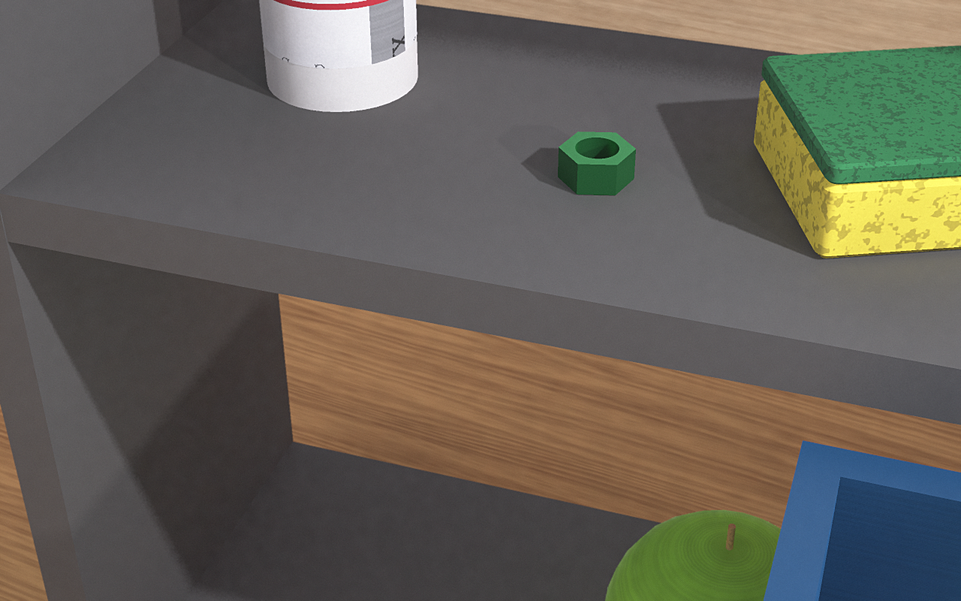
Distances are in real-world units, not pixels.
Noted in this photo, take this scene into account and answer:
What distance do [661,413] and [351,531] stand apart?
0.573 feet

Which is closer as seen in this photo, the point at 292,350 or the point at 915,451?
the point at 915,451

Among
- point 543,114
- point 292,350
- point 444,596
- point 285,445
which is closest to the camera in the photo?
point 543,114

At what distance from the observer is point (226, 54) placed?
50.1 centimetres

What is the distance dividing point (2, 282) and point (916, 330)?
10.39 inches

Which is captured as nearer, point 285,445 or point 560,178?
point 560,178

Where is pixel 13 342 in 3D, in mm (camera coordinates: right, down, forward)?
(-145, 13, 458)

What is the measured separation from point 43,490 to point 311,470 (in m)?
0.184

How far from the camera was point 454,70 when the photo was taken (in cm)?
48.9

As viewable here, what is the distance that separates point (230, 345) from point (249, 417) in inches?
1.75

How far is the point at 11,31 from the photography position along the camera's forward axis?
419 millimetres

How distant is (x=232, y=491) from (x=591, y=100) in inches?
9.95

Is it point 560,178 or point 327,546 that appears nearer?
point 560,178

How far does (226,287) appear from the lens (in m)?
0.583

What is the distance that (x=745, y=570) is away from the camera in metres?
0.505

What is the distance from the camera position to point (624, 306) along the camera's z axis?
377mm

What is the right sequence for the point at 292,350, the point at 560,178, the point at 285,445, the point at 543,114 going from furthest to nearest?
the point at 292,350
the point at 285,445
the point at 543,114
the point at 560,178

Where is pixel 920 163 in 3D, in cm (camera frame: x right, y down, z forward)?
(11.3, -3.5, 37.9)

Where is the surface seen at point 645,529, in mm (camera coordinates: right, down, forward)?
(70, 98, 631)

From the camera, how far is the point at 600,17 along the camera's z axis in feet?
9.894

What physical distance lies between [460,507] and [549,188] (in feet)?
0.823

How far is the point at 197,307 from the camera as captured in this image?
1.843ft

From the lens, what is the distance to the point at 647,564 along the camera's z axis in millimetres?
517
